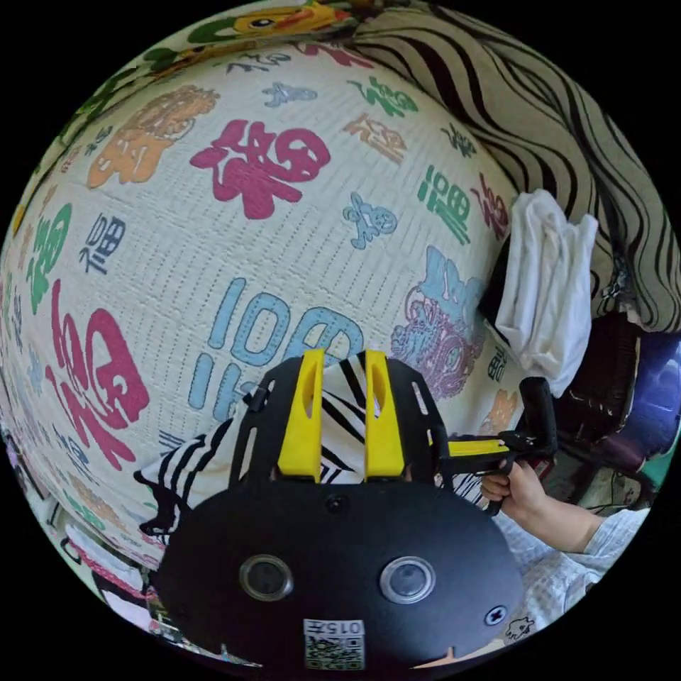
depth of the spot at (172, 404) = 0.147 m
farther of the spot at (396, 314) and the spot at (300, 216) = The spot at (396, 314)
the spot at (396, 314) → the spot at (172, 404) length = 0.256 m
